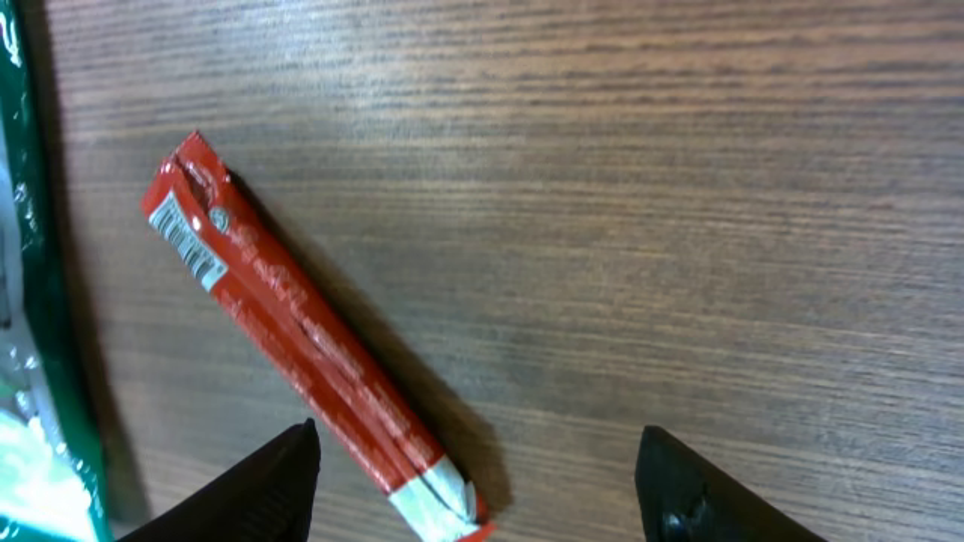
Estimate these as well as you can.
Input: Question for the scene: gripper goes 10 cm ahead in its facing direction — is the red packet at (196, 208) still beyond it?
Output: No.
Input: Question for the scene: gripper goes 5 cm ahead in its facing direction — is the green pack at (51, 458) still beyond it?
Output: Yes.
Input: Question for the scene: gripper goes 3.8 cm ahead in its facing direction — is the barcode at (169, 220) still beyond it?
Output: Yes.
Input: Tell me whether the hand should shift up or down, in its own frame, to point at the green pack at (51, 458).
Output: Down.
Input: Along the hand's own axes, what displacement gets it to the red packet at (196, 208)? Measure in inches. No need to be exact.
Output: 3 in left, 1 in up and 3 in forward.
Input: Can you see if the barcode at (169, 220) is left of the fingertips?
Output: Yes.
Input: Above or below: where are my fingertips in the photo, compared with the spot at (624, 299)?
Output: Below.
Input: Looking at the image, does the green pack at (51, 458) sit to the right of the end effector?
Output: No.
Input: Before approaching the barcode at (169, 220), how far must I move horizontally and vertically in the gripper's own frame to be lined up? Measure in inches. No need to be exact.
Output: 4 in left and 1 in up.
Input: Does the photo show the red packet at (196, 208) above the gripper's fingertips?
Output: Yes.
